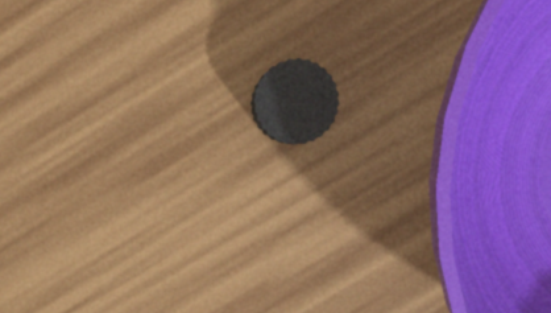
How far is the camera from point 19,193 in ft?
0.64

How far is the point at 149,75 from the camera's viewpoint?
199 mm

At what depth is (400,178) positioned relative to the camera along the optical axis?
0.21 meters

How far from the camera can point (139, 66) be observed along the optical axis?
7.80 inches

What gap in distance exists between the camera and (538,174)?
208mm

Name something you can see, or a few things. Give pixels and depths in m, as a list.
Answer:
- cap [294, 102]: 0.186 m

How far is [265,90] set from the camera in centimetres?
18.5

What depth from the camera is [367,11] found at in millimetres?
204

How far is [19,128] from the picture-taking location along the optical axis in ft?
0.64
